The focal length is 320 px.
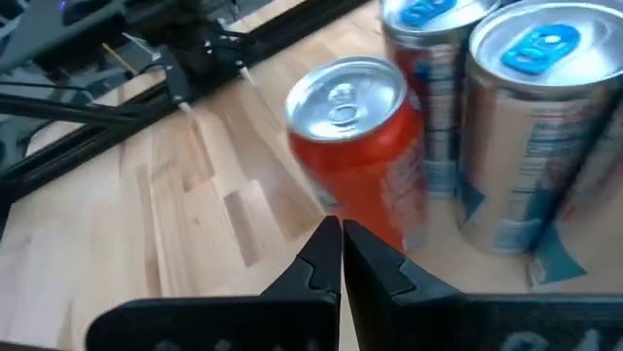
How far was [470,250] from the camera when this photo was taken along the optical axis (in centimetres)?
20.4

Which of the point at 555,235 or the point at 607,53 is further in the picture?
the point at 555,235

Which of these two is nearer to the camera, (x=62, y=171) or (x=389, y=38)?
(x=389, y=38)

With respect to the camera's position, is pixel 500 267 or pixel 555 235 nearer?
pixel 555 235

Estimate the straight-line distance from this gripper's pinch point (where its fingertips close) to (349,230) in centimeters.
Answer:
1.8

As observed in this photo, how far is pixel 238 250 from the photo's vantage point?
31.1 centimetres

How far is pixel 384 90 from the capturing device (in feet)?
0.44

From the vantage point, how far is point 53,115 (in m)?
0.43

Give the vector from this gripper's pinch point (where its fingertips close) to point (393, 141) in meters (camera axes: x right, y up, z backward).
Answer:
(0.021, 0.032, -0.022)

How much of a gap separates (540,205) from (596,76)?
7.3 cm

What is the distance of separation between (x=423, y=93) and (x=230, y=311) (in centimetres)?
15.0

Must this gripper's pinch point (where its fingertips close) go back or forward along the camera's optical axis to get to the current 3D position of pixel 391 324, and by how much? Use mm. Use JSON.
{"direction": "back", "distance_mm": 51}

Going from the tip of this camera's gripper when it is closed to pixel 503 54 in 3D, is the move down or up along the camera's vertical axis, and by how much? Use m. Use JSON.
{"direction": "up", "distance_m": 0.062}

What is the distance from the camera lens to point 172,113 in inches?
19.45

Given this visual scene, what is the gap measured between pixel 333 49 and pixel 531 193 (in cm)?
38.5

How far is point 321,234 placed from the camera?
89 mm

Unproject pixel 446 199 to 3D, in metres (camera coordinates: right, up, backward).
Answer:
(0.094, -0.018, -0.229)

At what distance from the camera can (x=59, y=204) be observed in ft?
1.46

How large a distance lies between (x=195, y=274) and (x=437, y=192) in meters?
0.24

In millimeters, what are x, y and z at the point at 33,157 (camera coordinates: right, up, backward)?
(-461, 29, -504)

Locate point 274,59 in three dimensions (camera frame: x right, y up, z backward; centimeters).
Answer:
(-6.9, 18.3, -49.8)

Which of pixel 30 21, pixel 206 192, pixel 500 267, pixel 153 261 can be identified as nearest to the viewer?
pixel 500 267

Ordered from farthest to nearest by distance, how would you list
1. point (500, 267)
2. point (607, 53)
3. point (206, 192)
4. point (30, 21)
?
point (30, 21), point (206, 192), point (500, 267), point (607, 53)

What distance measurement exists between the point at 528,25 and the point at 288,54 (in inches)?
16.58

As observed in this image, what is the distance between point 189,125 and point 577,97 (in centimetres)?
45.7

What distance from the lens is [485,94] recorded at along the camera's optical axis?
11.3 centimetres

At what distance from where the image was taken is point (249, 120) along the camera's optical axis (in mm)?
425
